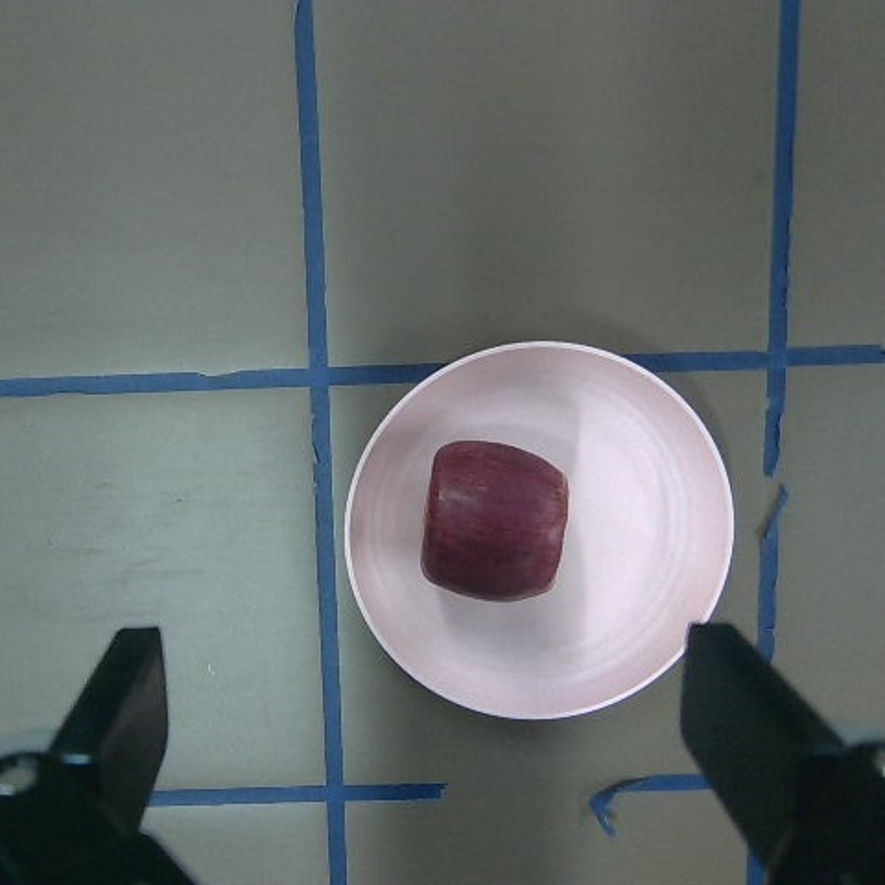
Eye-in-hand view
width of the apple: 6.3 cm
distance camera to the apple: 38.4 cm
